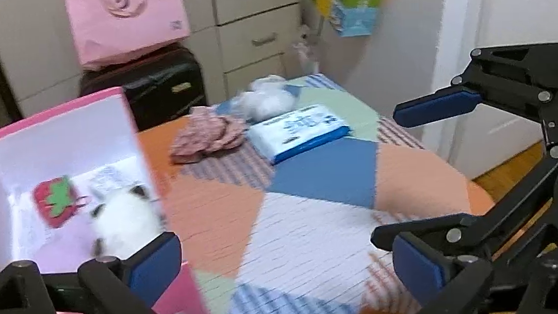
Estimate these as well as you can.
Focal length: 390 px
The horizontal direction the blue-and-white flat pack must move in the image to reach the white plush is left.
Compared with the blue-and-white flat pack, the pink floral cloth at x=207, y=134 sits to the left in the photo.
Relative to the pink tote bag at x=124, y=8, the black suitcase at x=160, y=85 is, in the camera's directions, 98 mm to the right, 209 mm down and 64 mm forward.
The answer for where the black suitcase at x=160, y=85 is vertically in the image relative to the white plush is up.
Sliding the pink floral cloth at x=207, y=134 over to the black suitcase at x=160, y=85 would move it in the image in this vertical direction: up.
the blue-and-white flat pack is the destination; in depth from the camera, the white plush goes farther
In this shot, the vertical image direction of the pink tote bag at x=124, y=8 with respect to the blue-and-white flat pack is up.
